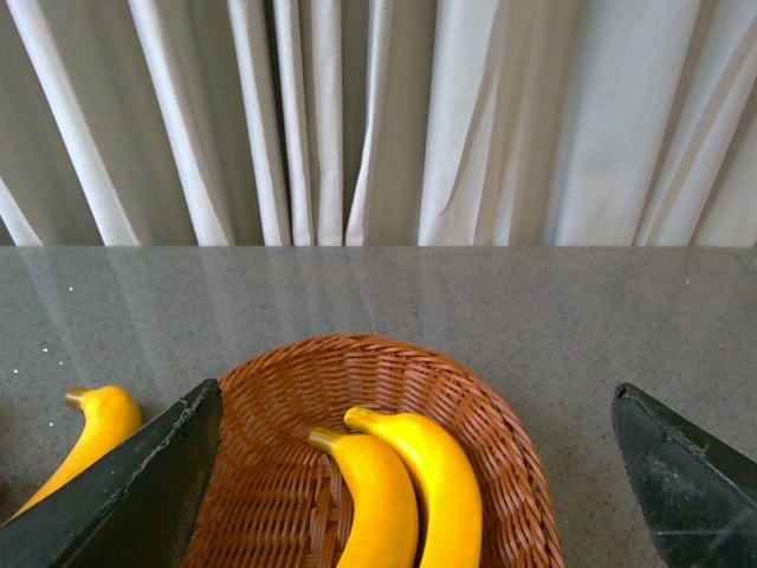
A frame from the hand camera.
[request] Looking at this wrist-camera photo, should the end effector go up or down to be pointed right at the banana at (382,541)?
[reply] Down.
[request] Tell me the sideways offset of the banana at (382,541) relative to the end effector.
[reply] Left 0.006 metres.
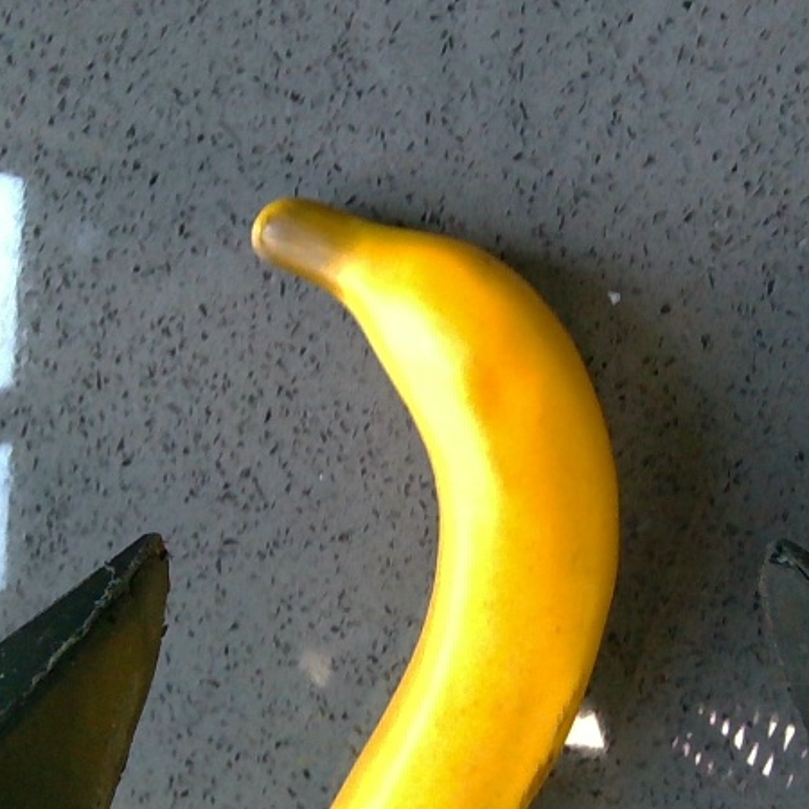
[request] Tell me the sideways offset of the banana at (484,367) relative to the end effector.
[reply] Right 0.008 metres.
